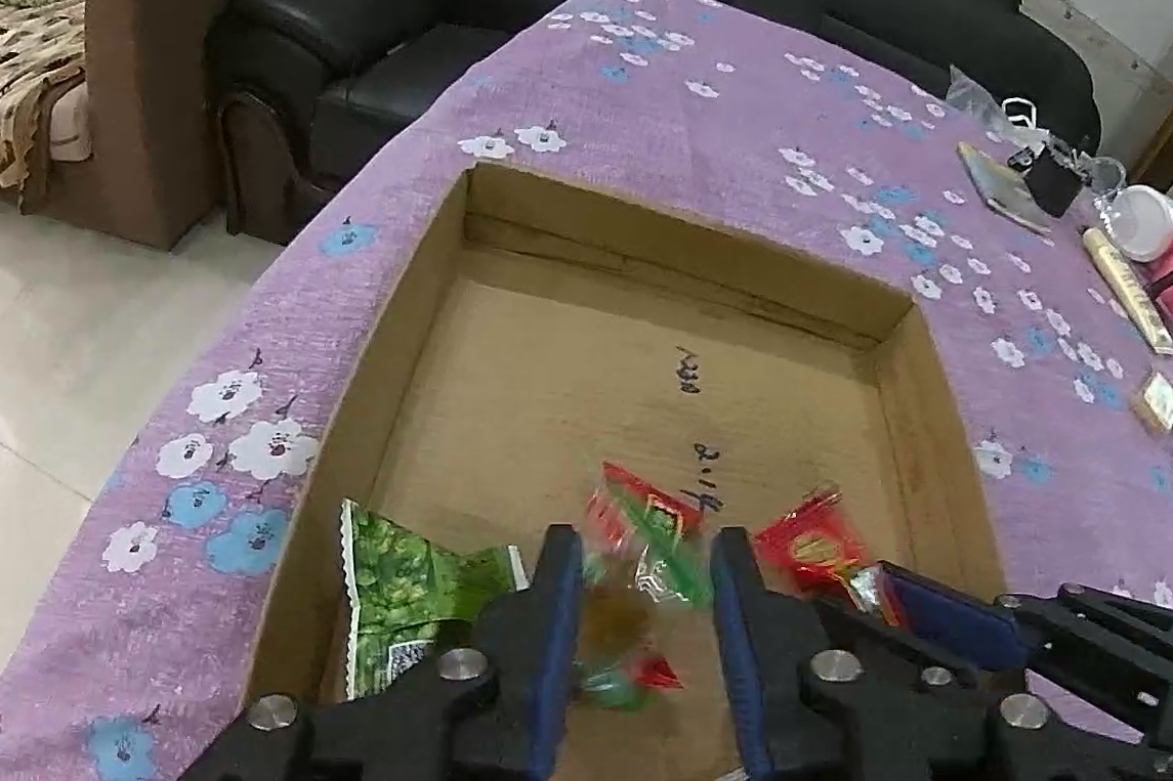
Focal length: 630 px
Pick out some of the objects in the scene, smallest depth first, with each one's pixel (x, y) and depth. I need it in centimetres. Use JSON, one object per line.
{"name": "green snack packet", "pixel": [409, 596], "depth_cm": 12.3}
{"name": "black cup", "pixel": [1053, 185], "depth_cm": 50.1}

